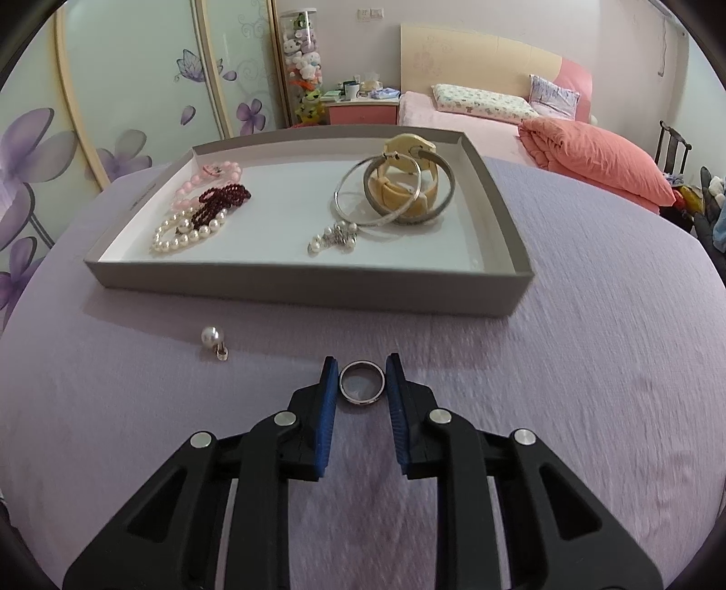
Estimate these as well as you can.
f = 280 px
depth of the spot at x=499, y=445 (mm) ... 67
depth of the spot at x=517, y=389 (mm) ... 117
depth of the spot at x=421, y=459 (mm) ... 64
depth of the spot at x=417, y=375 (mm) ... 126
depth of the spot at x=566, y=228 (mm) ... 193
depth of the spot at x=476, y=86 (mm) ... 1406
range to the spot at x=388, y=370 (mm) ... 110
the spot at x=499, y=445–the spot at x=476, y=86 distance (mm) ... 2123
